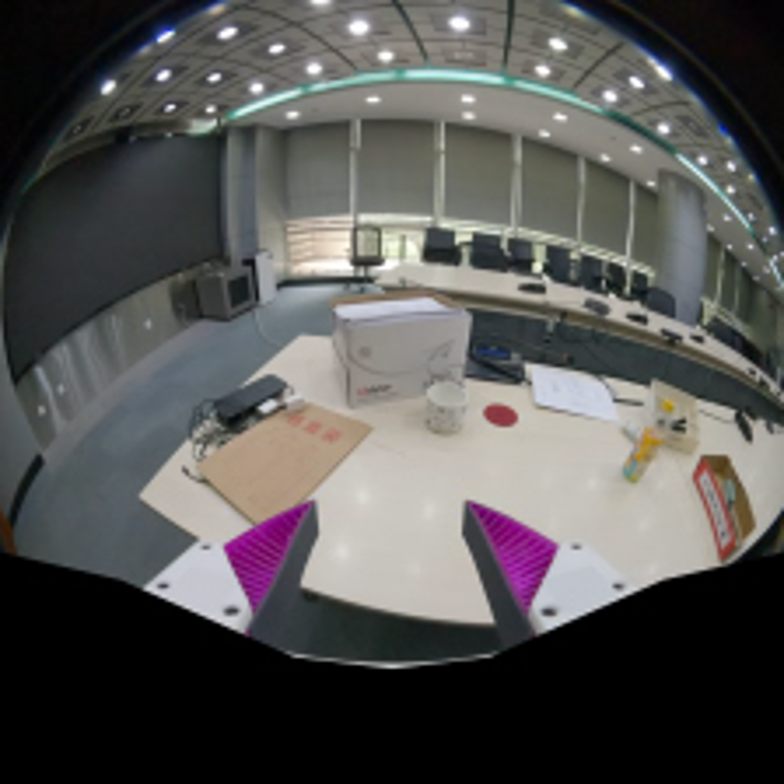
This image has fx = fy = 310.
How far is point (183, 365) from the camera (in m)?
2.459
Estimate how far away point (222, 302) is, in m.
3.272
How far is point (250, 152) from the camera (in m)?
3.046
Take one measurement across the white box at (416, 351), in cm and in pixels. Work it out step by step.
Actual span ≈ 32.3 cm
Opposite edges: (337, 351), (467, 351)
Span in the image = 467 - 337 = 130 px
